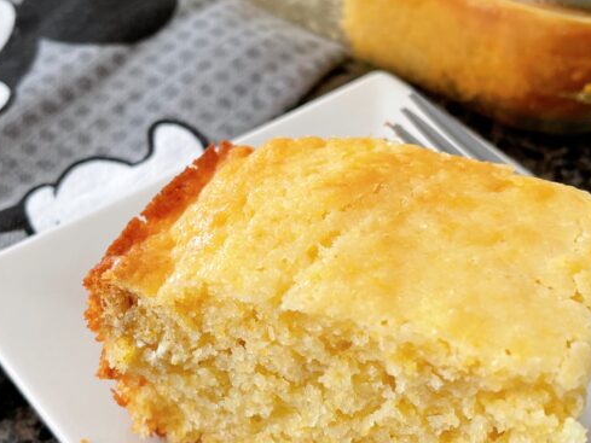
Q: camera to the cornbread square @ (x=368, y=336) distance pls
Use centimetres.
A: about 22.1cm
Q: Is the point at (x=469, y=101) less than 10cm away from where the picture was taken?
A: no
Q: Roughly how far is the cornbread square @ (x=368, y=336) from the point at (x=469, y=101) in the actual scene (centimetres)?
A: about 10.5cm
